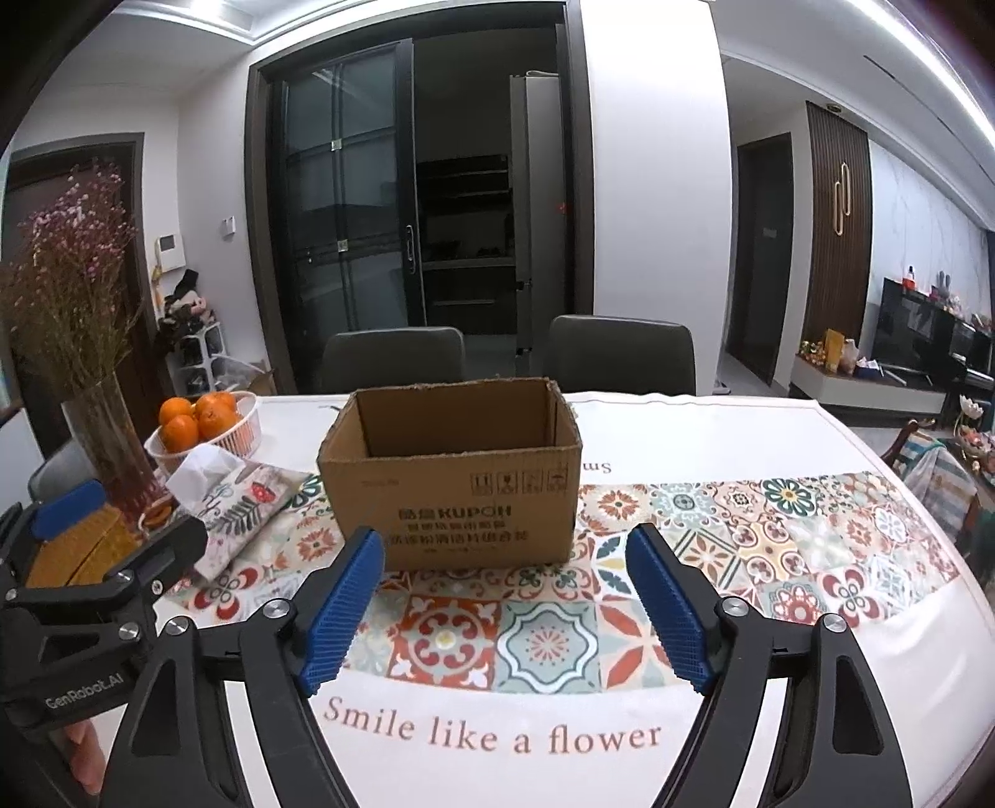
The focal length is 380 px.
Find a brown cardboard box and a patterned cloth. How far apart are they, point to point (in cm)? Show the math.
Brown cardboard box: at (464, 475), depth ≈ 31.6 cm
Patterned cloth: at (806, 548), depth ≈ 35.1 cm
Gap in the image plane ≈ 42.6 cm
Depth gap = 35.1 − 31.6 = 3.5 cm
Distance = √(gap in the image plane² + depth gap²) = √(42.6² + 3.5²) = 42.7 cm
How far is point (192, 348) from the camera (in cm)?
143.4
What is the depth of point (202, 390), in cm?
155.1
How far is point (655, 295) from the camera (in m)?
1.399
